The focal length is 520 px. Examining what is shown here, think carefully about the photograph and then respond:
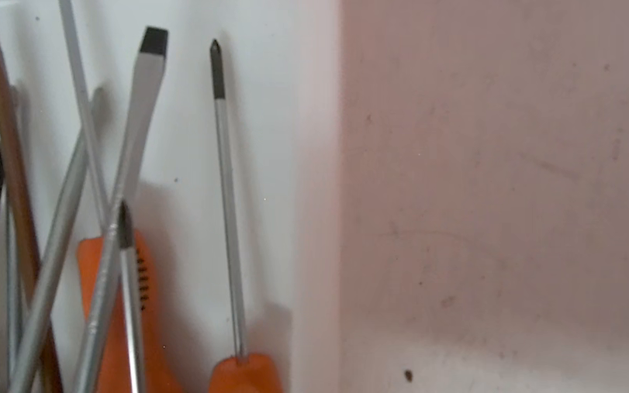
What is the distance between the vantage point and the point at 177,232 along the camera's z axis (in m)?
0.14

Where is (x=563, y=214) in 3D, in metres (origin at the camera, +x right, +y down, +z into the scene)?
(0.058, 0.003, 0.122)

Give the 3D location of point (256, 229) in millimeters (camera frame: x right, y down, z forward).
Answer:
(-15, 7, 134)

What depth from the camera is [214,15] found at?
130mm

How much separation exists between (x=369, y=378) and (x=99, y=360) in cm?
6.5

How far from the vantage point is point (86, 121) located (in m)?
0.14

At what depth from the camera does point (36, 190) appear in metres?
0.14

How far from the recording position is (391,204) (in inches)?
5.10

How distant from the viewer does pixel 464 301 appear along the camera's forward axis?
0.422ft

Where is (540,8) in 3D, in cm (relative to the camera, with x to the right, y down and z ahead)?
(5.3, -4.1, 11.9)

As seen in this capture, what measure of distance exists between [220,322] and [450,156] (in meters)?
0.07

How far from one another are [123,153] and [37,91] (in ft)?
0.11

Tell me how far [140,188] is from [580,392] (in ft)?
0.38

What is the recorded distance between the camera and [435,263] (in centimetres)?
12.9

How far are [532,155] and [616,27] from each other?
33 mm

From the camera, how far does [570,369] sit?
12.5 centimetres

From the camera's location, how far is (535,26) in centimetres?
11.9

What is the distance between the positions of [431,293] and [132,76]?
0.09 m
